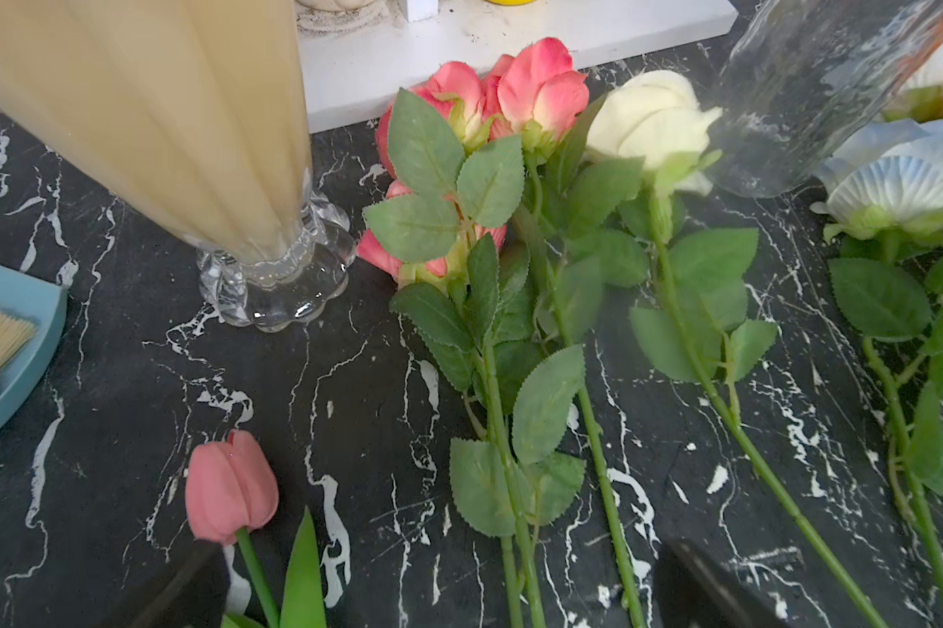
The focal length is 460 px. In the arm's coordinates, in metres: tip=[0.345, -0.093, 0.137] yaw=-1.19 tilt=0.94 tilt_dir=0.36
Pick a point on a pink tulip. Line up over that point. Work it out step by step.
Pink tulip: pixel (228, 486)
Going straight down, the gripper lands at: (440, 558)
Error right in the image ≈ -0.090 m
Error up in the image ≈ 0.025 m
Image right, in the arm's axes = (cos(yaw), sin(yaw)) = (cos(-1.19), sin(-1.19)) = (0.372, -0.928)
Image up, in the arm's axes = (-sin(yaw), cos(yaw)) = (0.928, 0.372)
Move = error right × image right + error up × image up = -0.090 × (0.372, -0.928) + 0.025 × (0.928, 0.372) = (-0.010, 0.093) m
Target = tip + move = (0.345, -0.093) + (-0.010, 0.093) = (0.335, 0.000) m
Length of the move = √((-0.010)² + 0.093²) = 0.094 m
Lined up before the move (within 0.02 m)? 0.094 ≥ 0.02, so no
